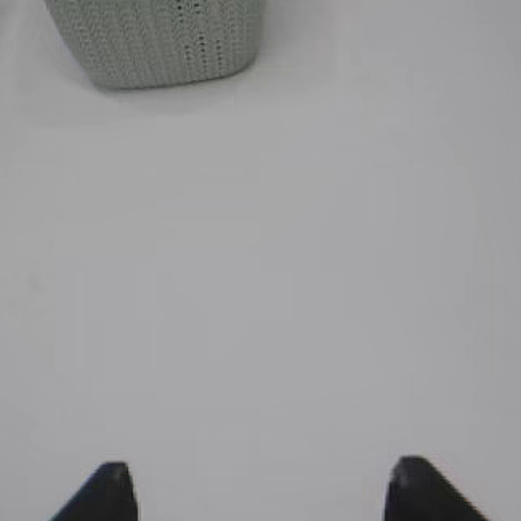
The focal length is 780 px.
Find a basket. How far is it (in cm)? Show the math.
Pixel: (143, 26)
Edges: (56, 25), (260, 25)
Apparent size = 260 − 56 = 204 px
True size ≈ 13.2 cm
Depth = focal length × true size / apparent size = 780 × 13.2 / 204 = 50.5 cm
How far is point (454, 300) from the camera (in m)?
0.42
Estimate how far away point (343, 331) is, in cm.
41.0
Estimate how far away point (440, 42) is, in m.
0.55
